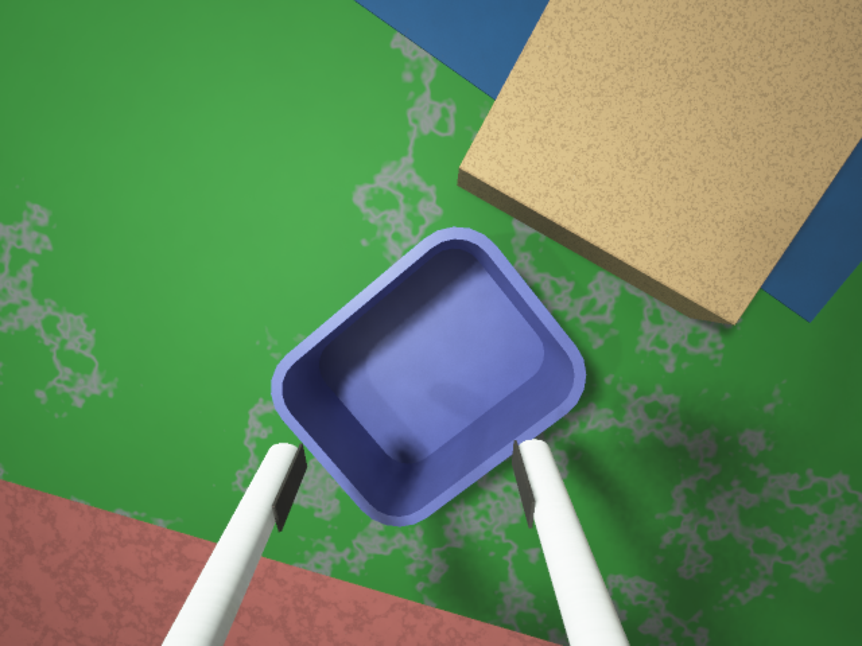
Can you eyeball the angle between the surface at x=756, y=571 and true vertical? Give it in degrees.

90°

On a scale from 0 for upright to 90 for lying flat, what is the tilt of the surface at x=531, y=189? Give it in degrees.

90°

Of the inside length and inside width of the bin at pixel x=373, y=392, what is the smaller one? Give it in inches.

3.7 in

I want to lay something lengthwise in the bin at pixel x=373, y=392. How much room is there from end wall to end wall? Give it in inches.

4.7 in

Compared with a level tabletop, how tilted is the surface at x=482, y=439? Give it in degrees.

90°

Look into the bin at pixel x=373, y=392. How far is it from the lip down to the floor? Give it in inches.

2.1 in

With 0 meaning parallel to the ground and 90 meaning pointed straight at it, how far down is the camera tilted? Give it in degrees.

83°

